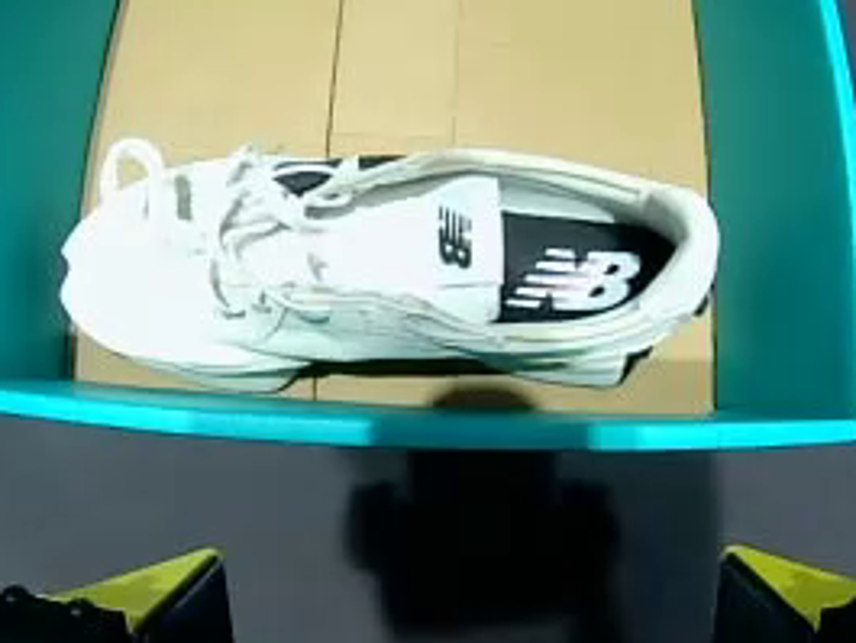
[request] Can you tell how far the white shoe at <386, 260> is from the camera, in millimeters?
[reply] 247 mm.
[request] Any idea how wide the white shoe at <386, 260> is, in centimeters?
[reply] 7.9 cm.
